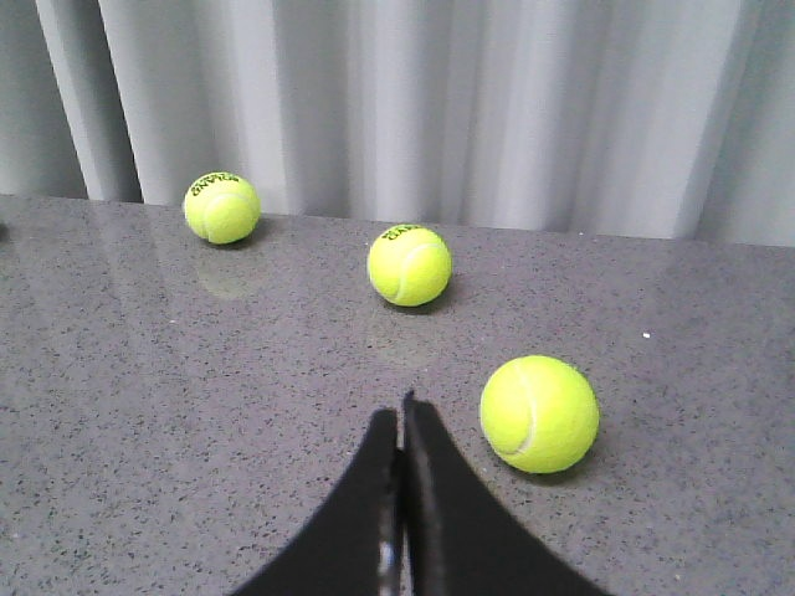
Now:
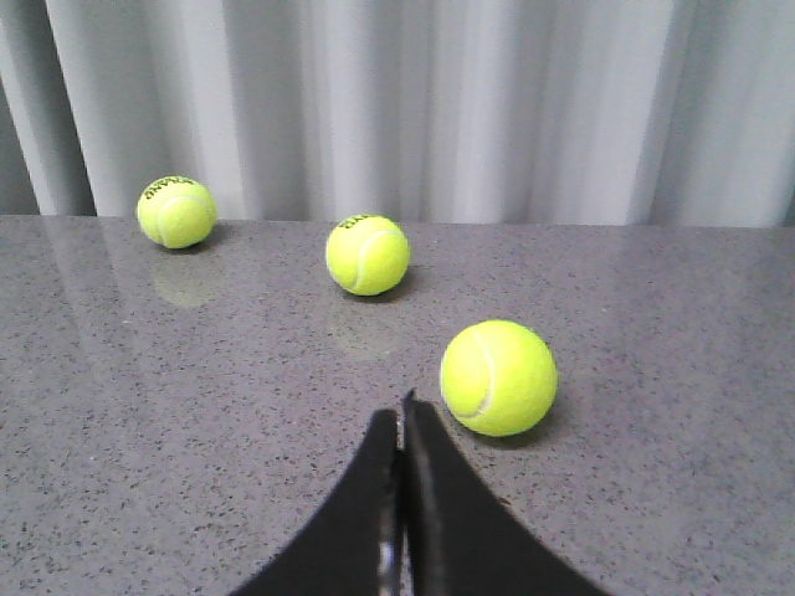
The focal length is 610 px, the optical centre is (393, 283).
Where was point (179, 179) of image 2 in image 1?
[225, 176]
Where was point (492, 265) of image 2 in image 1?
[533, 277]
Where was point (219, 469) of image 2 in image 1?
[262, 487]
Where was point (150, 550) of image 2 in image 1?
[199, 568]
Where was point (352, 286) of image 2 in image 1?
[393, 297]
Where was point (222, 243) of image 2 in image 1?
[265, 240]
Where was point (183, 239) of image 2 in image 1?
[227, 235]
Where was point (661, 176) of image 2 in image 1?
[713, 191]
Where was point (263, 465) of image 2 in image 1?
[305, 485]
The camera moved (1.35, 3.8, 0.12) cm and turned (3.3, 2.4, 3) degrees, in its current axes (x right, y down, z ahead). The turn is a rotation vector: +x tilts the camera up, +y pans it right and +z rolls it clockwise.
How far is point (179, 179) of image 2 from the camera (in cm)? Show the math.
Same point in image 1: (225, 176)
Lens distortion: small
Without the rotation = (225, 176) rotated by (-3.3, -2.4, -3) degrees = (194, 220)
Shift in y = 220 - 179 = 41 px
Pixels from centre = 220 - 283 = -63 px
Depth = (focal length * move down - pixels from centre * move ahead) / shift = (610 * 3.8 - (-63) * 0.12) / 41 = (2318 - (-7.56)) / 41 = 2325.56 / 41 = 56.7 cm
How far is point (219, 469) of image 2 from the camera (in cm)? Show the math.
Same point in image 1: (262, 487)
Lens distortion: small
Without the rotation = (262, 487) rotated by (-3.3, -2.4, -3) degrees = (244, 537)
Shift in y = 537 - 469 = 68 px
Pixels from centre = 537 - 283 = 254 px
Depth = (focal length * move down - pixels from centre * move ahead) / shift = (610 * 3.8 - 254 * 0.12) / 68 = (2318 - 30.48) / 68 = 2287.52 / 68 = 33.6 cm
